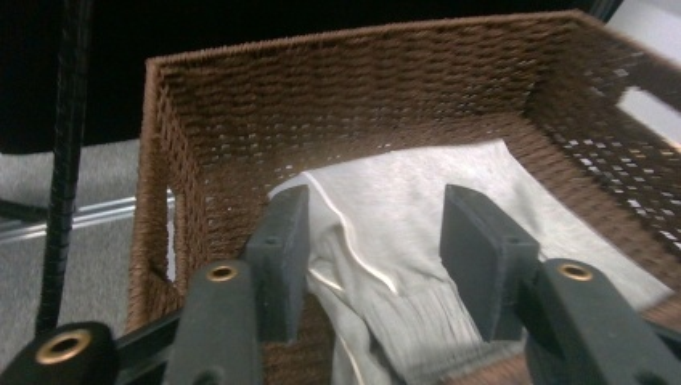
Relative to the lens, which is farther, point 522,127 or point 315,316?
point 522,127

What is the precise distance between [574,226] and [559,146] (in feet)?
0.382

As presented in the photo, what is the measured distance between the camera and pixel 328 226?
0.234 metres

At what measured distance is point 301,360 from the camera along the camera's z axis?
222 millimetres

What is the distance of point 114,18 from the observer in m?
0.854

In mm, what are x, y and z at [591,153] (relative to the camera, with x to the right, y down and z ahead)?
(248, -38, 341)

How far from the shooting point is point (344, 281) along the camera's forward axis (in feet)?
0.735

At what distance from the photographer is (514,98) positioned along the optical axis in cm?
39.5

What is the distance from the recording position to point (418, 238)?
25.4cm

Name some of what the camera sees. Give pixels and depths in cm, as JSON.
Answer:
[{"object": "garment", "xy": [418, 217], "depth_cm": 26.9}]

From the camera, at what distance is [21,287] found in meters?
0.950

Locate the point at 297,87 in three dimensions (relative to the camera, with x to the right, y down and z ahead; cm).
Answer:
(-3.7, -9.1, 30.4)

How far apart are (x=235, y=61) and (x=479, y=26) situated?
0.710ft

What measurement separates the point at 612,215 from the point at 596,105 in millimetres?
105

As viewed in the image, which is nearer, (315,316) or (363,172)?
(315,316)

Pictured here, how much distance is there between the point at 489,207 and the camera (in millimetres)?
88

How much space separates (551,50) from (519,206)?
0.581 feet

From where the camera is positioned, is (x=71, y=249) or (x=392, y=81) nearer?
(x=392, y=81)
